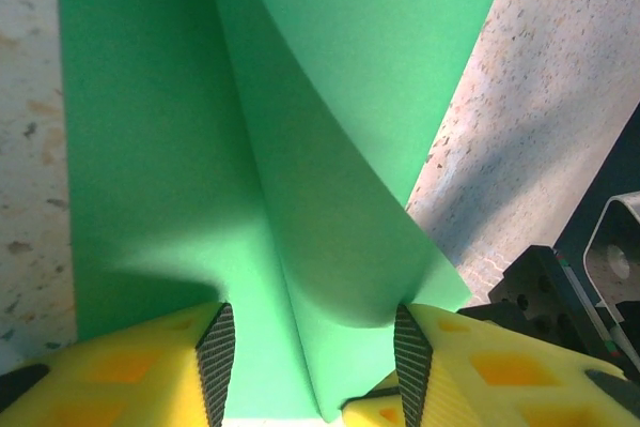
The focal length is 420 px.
| sideways and up-down TCP shift to the paper at (x=137, y=127) (inches; positive means right and up) | [-1.0, +2.0] |
| camera range to the paper at (x=137, y=127) (inches) | 2.4 |
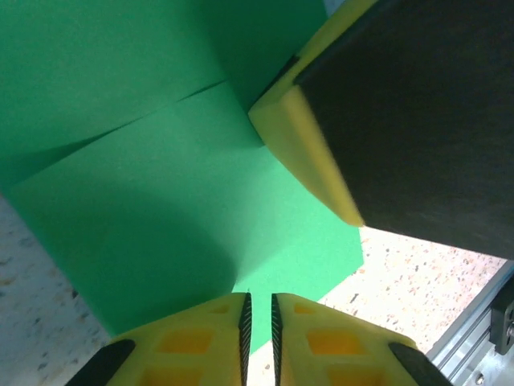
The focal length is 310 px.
| sideways and up-down TCP shift to the sheet at (x=161, y=193) (inches; count right and up as positive) | [-1.0, +1.4] |
| camera range to the sheet at (x=161, y=193) (inches) | 3.2 |
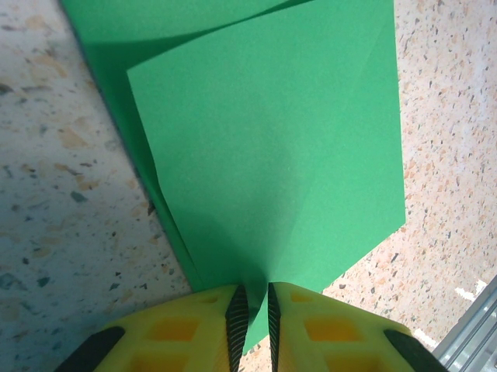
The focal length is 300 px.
| sideways and up-down TCP shift to the green paper at (x=272, y=155) (inches; positive means right and up) | [+0.2, +1.7] |
| camera range to the green paper at (x=272, y=155) (inches) | 3.3 |
